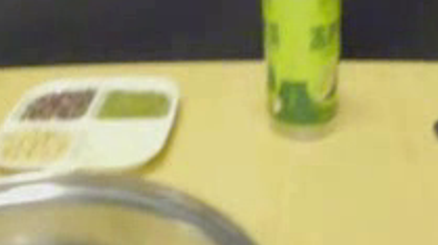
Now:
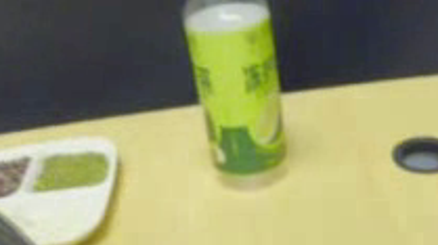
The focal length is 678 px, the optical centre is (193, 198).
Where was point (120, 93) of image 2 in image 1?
[188, 39]
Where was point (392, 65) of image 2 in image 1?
out of view
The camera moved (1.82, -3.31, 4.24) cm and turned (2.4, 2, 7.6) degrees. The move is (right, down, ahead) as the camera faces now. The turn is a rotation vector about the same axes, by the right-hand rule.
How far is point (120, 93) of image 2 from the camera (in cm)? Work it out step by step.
Same point in image 1: (188, 39)
Lens distortion: too large to triangulate
Depth by eye: about 81.3 cm
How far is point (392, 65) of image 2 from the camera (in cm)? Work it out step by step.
Same point in image 1: out of view, so can't triangulate
Depth by eye: about 77.1 cm
